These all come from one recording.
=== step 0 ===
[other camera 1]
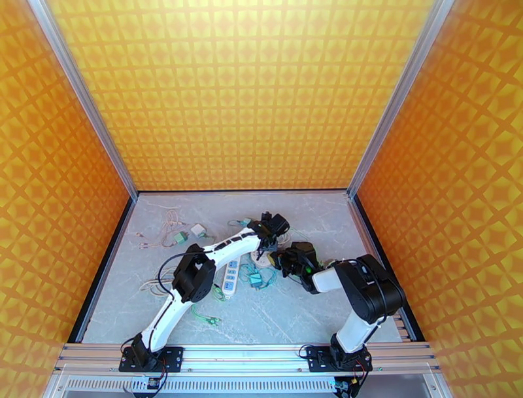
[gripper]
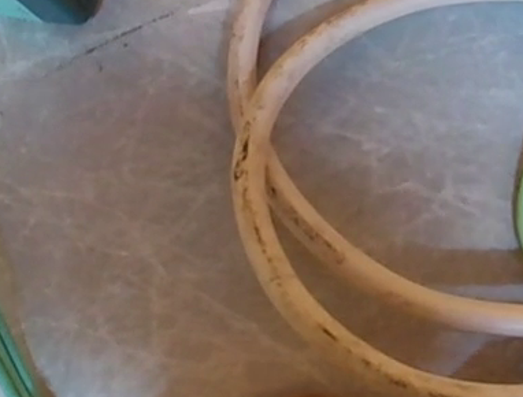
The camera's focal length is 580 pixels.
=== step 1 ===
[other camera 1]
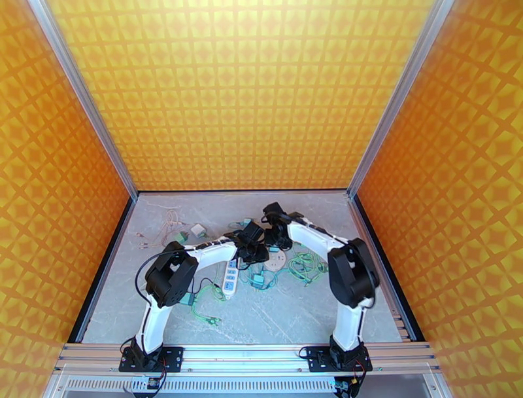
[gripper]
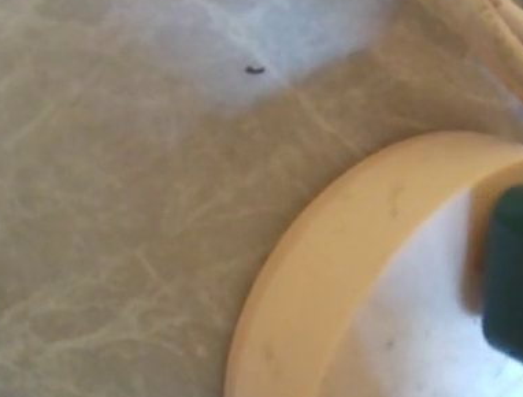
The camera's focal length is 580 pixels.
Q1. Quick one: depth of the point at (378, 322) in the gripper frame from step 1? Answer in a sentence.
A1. The point at (378, 322) in the gripper frame from step 1 lies at roughly 3.2 inches from the camera.

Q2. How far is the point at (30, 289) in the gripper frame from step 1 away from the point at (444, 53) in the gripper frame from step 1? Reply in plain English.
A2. Straight-line distance, the point at (30, 289) in the gripper frame from step 1 to the point at (444, 53) in the gripper frame from step 1: 3.5 inches.

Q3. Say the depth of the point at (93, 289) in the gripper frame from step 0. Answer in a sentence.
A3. By my estimate, the point at (93, 289) in the gripper frame from step 0 is 5.6 inches from the camera.

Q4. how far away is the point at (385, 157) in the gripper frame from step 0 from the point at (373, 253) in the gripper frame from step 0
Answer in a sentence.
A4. The distance from the point at (373, 253) in the gripper frame from step 0 to the point at (385, 157) in the gripper frame from step 0 is 0.9 inches.

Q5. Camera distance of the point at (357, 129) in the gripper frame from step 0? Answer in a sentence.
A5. In camera coordinates, the point at (357, 129) in the gripper frame from step 0 has a depth of 5.4 inches.

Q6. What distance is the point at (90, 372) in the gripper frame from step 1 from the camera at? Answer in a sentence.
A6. Seen from the camera, the point at (90, 372) in the gripper frame from step 1 lies at a depth of 3.7 inches.

